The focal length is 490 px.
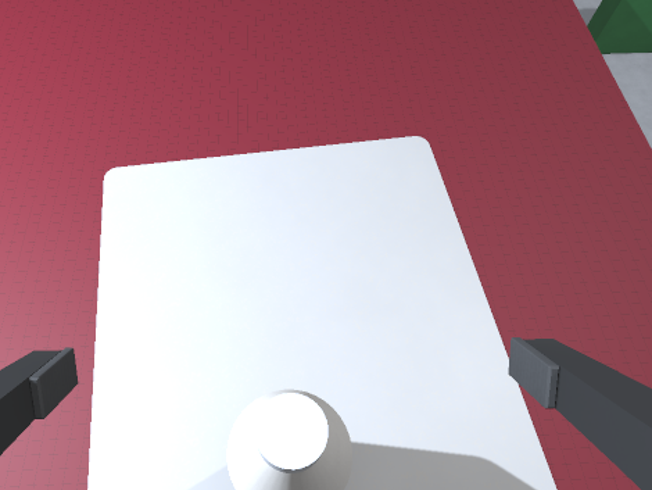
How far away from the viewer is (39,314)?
0.41m

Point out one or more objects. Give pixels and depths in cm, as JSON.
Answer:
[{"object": "bottle", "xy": [289, 450], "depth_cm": 18.8}]

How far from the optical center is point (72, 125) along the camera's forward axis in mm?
523

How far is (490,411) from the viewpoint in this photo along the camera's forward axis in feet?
1.29

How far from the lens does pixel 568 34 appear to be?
65.7 cm

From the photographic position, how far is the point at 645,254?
19.18 inches

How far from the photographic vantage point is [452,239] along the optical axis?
1.572 feet

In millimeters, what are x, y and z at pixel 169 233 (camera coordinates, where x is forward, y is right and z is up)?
(458, -151, 10)

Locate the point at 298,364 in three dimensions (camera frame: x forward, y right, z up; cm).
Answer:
(40.1, -2.3, -10.0)

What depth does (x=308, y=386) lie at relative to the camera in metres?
0.39

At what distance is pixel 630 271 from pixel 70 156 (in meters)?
0.56

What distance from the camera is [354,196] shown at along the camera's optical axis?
498 millimetres

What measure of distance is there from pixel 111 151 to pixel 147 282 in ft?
0.55
